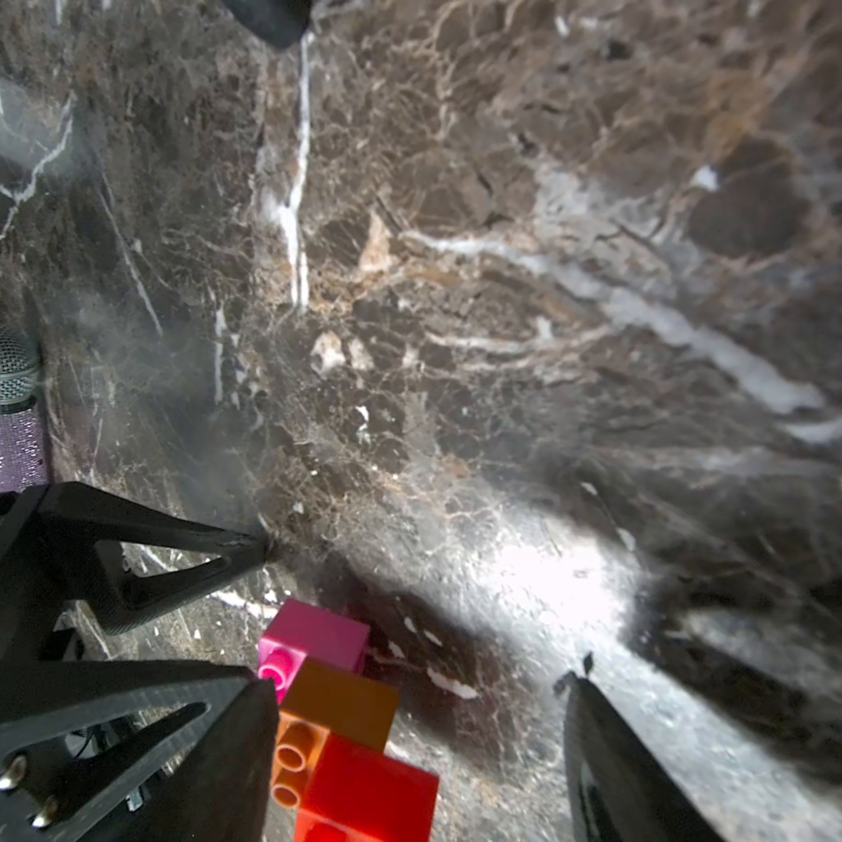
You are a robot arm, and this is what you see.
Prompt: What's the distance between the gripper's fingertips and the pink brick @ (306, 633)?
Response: roughly 0.073 meters

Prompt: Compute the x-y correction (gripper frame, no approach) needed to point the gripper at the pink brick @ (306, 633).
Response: 0.037 meters left / 0.038 meters down

